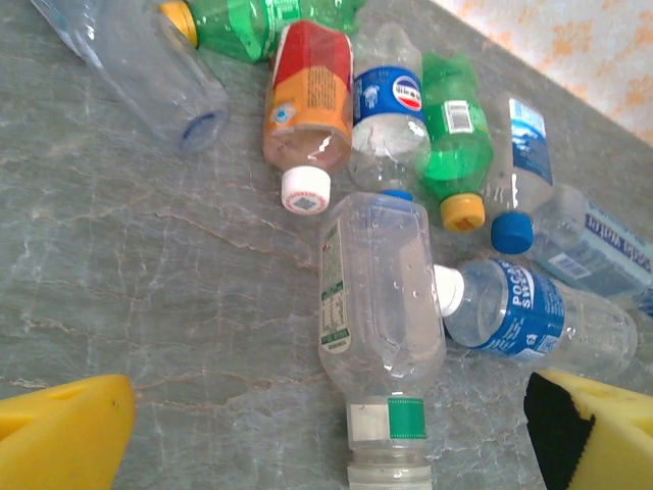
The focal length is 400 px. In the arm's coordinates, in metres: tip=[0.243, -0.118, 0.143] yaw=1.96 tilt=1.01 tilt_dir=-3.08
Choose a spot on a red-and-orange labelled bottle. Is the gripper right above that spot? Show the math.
Red-and-orange labelled bottle: pixel (306, 98)
Where the gripper would land: (211, 424)
Error right in the picture ≈ 0.025 m
Error up in the picture ≈ 0.182 m
Picture right, in the arm's axes = (cos(yaw), sin(yaw)) = (cos(1.96), sin(1.96)) = (-0.379, 0.925)
Picture up, in the arm's axes = (-sin(yaw), cos(yaw)) = (-0.925, -0.379)
Move = error right · picture right + error up · picture up = 0.025 · (-0.379, 0.925) + 0.182 · (-0.925, -0.379) = (-0.178, -0.046) m
Goal = tip + move = (0.243, -0.118) + (-0.178, -0.046) = (0.065, -0.164) m
Length of the move = √((-0.178)² + (-0.046)²) = 0.184 m
Lined up (within 0.02 m)? 0.184 ≥ 0.02, so no
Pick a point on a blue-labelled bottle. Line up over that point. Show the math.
Blue-labelled bottle: pixel (519, 311)
Where the gripper would land: (211, 424)
Error right in the picture ≈ 0.162 m
Error up in the picture ≈ 0.062 m
Picture right, in the arm's axes = (cos(yaw), sin(yaw)) = (cos(1.96), sin(1.96)) = (-0.379, 0.925)
Picture up, in the arm's axes = (-sin(yaw), cos(yaw)) = (-0.925, -0.379)
Move = error right · picture right + error up · picture up = 0.162 · (-0.379, 0.925) + 0.062 · (-0.925, -0.379) = (-0.119, 0.126) m
Goal = tip + move = (0.243, -0.118) + (-0.119, 0.126) = (0.124, 0.008) m
Length of the move = √((-0.119)² + 0.126²) = 0.173 m
Lined up before moving (within 0.02 m)? 0.173 ≥ 0.02, so no
